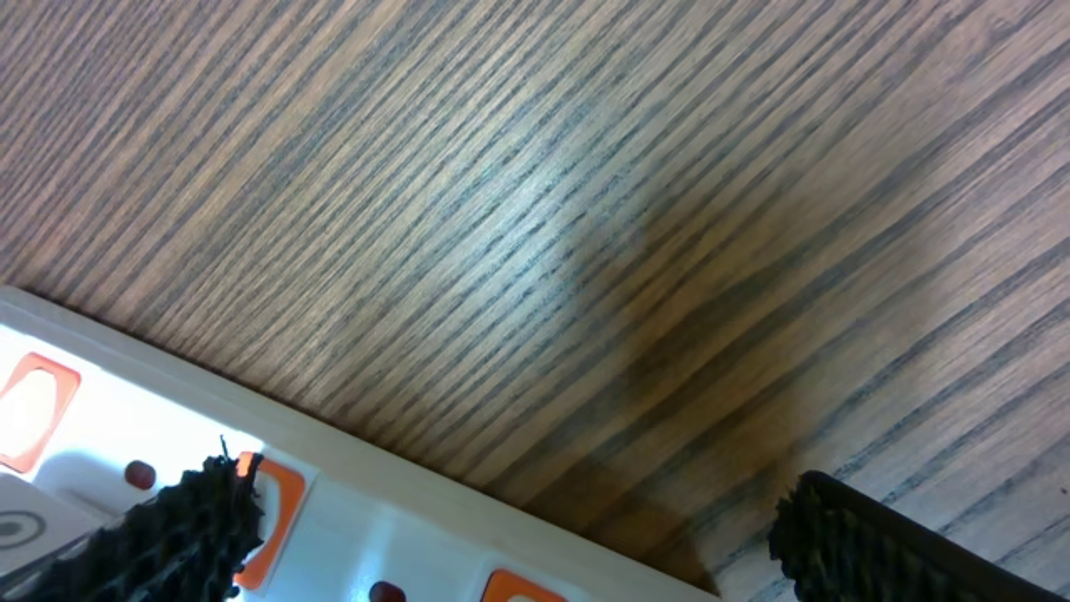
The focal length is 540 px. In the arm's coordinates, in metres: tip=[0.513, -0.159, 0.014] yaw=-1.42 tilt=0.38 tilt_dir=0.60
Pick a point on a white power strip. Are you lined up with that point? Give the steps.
White power strip: pixel (392, 525)
Going straight down, the gripper lands at: (544, 461)
Gap right in the picture ≈ -0.025 m
Gap up in the picture ≈ -0.007 m
Picture right, in the arm's axes = (cos(yaw), sin(yaw)) = (cos(-1.42), sin(-1.42)) = (0.150, -0.989)
Picture up, in the arm's axes = (-sin(yaw), cos(yaw)) = (0.989, 0.150)
Move = gap right * picture right + gap up * picture up = -0.025 * (0.150, -0.989) + (-0.007) * (0.989, 0.150) = (-0.011, 0.024) m
Target = tip + move = (0.513, -0.159) + (-0.011, 0.024) = (0.502, -0.135) m
Distance to move = sqrt((-0.011)^2 + 0.024^2) = 0.026 m
Lined up (within 0.02 m)? 0.026 >= 0.02, so no
